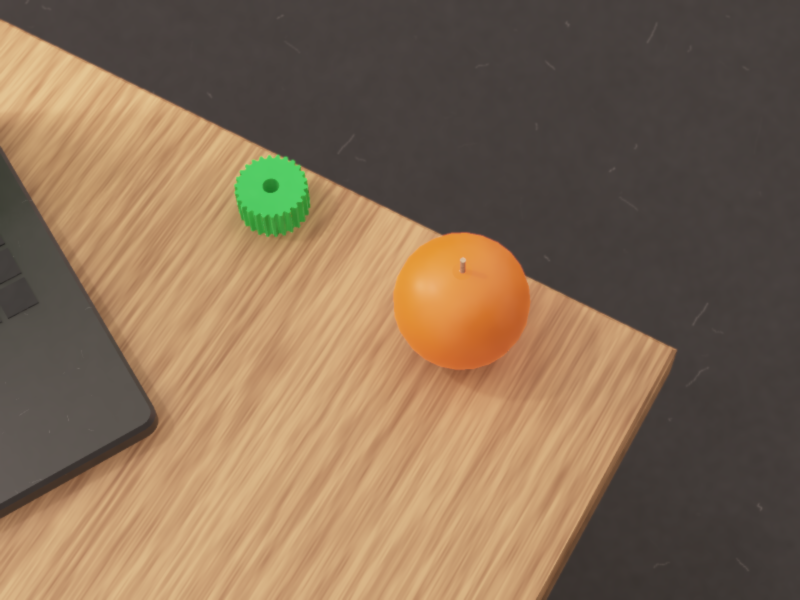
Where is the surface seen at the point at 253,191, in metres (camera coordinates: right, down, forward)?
(-0.071, -0.053, 0.721)

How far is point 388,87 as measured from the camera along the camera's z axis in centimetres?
156.2

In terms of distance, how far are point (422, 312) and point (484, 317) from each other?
0.090ft

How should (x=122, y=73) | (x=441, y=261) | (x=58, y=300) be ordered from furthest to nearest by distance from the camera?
(x=122, y=73), (x=58, y=300), (x=441, y=261)

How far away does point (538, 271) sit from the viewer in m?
1.458

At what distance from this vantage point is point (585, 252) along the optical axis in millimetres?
1466

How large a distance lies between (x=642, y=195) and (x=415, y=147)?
23.6cm

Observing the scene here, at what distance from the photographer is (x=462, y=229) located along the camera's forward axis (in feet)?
4.860

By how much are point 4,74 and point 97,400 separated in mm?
205

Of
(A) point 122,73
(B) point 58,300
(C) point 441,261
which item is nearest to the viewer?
(C) point 441,261

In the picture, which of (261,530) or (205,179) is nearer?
(261,530)

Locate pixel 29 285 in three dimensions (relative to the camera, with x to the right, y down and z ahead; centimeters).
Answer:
(-17.7, -0.7, 70.8)

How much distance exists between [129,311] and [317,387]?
0.100m

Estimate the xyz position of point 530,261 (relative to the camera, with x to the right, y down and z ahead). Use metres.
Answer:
(0.129, -0.038, 1.463)

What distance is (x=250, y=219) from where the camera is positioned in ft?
2.370

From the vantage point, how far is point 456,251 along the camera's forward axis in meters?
0.661

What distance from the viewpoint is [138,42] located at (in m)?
1.596

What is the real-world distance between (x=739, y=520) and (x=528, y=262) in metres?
0.322

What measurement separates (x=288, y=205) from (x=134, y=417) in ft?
0.416

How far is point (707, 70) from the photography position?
1.563 metres

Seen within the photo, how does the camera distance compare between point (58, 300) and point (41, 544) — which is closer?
point (41, 544)

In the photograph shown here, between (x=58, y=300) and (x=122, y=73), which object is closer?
(x=58, y=300)

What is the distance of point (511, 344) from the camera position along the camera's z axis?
671 mm
